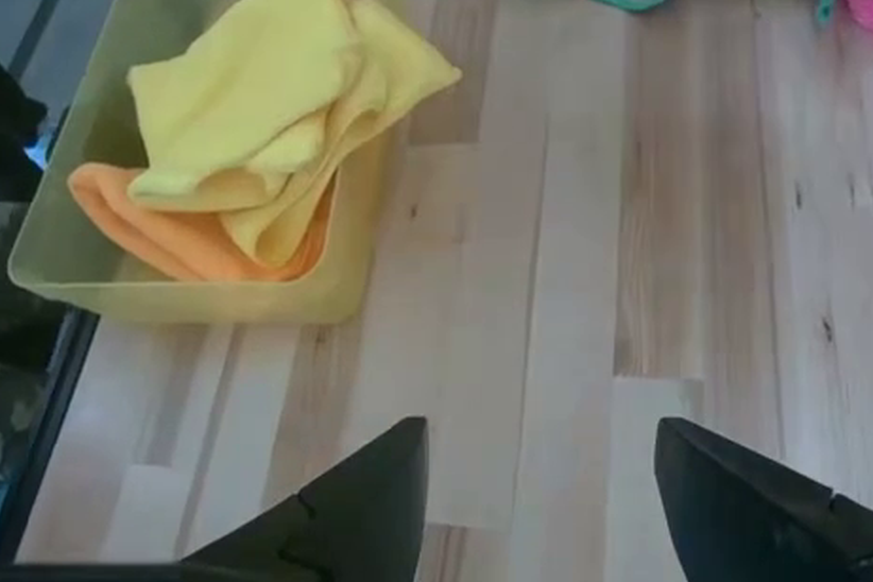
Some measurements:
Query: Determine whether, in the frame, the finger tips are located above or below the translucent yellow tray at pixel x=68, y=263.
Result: Below.
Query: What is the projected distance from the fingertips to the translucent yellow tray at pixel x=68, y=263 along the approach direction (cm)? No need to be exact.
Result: 25 centimetres.
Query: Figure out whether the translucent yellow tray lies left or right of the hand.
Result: Left.
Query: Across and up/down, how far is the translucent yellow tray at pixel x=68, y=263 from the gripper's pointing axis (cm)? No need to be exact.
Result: 25 centimetres to the left, 3 centimetres down.
